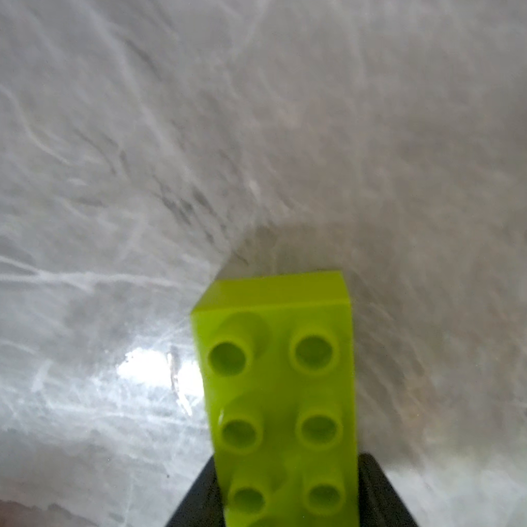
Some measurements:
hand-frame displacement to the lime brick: 1 mm right, 20 mm up, 11 mm back
